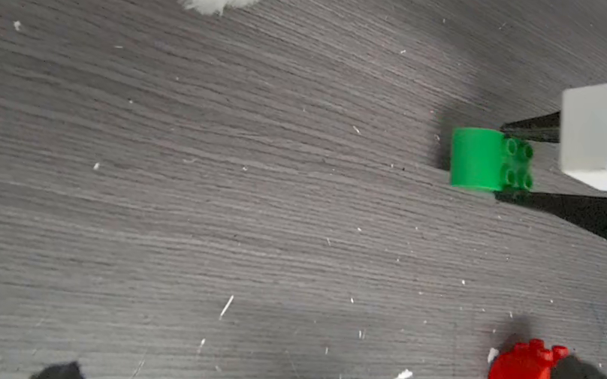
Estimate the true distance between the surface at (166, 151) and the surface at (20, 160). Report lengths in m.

Approx. 0.054 m.

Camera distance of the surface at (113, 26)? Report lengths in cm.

Approx. 20.2 cm.

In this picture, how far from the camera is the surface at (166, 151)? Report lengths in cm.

Approx. 21.6 cm.

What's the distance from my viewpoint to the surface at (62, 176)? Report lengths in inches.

Approx. 7.7 in.

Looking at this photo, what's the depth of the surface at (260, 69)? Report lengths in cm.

Approx. 23.9 cm.

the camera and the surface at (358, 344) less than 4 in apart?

No.

